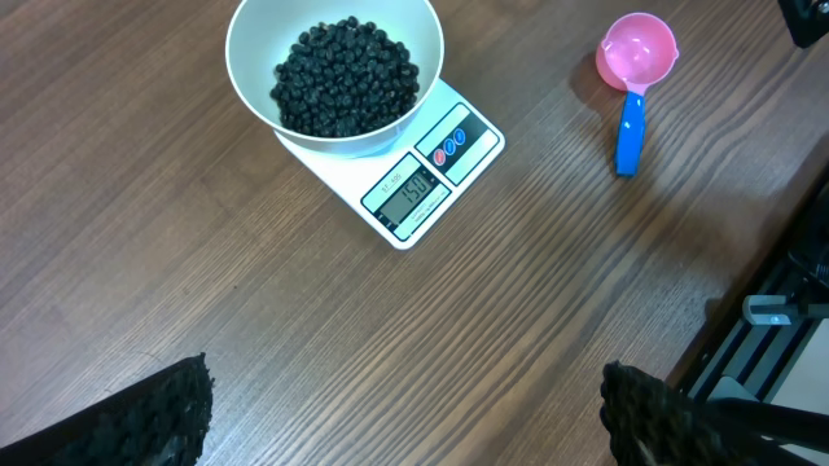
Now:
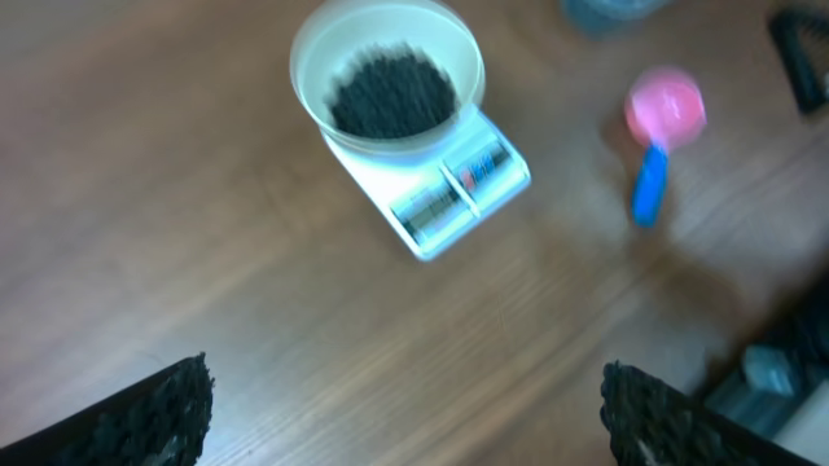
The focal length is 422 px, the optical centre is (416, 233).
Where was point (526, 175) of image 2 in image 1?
[500, 140]
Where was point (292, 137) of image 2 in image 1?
[236, 135]
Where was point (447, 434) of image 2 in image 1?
[459, 429]
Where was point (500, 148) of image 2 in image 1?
[469, 116]
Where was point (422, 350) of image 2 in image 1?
[419, 347]
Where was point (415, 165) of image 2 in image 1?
[383, 152]
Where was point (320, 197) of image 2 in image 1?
[280, 198]
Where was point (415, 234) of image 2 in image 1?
[392, 227]
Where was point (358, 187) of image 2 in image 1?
[320, 181]
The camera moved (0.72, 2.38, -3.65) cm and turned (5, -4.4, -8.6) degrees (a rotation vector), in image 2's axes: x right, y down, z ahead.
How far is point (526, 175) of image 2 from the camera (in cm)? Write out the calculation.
In image 1: (500, 140)
Lens distortion: small
Without the rotation = (500, 140) rotated by (-5, 4.4, 8.6) degrees = (543, 192)
Disparity in x = 543 - 526 = 17 px
Pixels from centre = 543 - 416 = 127 px
Depth = (focal length · move right - pixels from centre · move ahead) / disparity = (422 · 0.72 - 127 · (-3.65)) / 17 = (303.84 - (-463.55)) / 17 = 767.39 / 17 = 45.1 cm
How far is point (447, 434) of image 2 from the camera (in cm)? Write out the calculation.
In image 1: (459, 429)
Lens distortion: small
Without the rotation = (459, 429) rotated by (-5, 4.4, 8.6) degrees = (460, 485)
Disparity in y = 485 - 434 = 51 px
Pixels from centre = 485 - 233 = 252 px
Depth = (focal length · move down - pixels from centre · move ahead) / disparity = (422 · 2.38 - 252 · (-3.65)) / 51 = (1004.36 - (-919.8)) / 51 = 1924.16 / 51 = 37.7 cm
